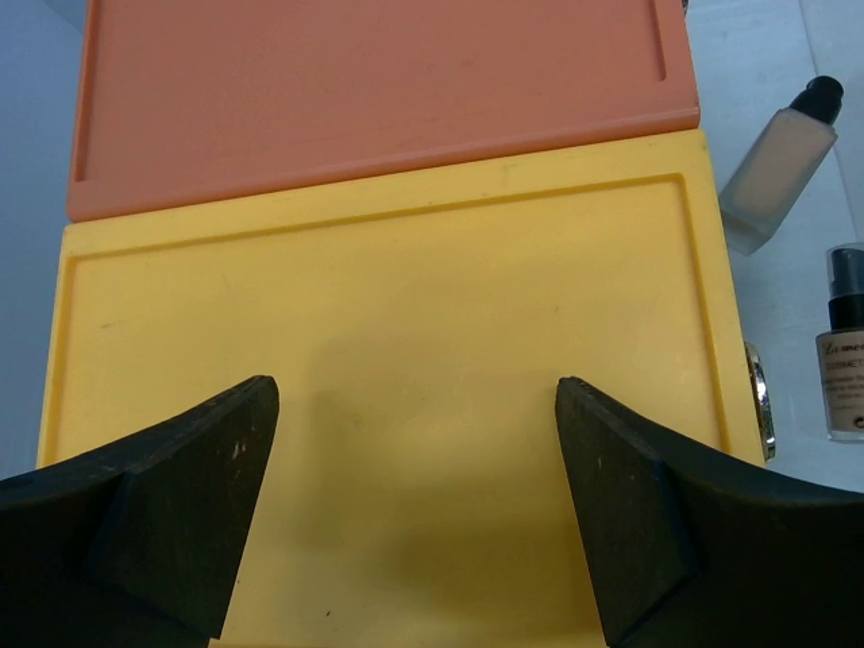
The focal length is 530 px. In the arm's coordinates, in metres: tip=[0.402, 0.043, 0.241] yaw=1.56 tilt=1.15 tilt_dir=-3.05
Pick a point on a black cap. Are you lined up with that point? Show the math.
Black cap: pixel (820, 101)
Spot straight below the gripper: (427, 396)
Gap right in the image ≈ 0.181 m
Gap up in the image ≈ 0.161 m
Image right, in the arm's axes = (cos(yaw), sin(yaw)) = (cos(1.56), sin(1.56)) = (0.011, 1.000)
Image up, in the arm's axes = (-sin(yaw), cos(yaw)) = (-1.000, 0.011)
Move = gap right · image right + gap up · image up = 0.181 · (0.011, 1.000) + 0.161 · (-1.000, 0.011) = (-0.159, 0.183) m
Target = tip + move = (0.402, 0.043) + (-0.159, 0.183) = (0.243, 0.226) m
Distance to move = √((-0.159)² + 0.183²) = 0.242 m
Lined up (within 0.02 m)? 0.242 ≥ 0.02, so no
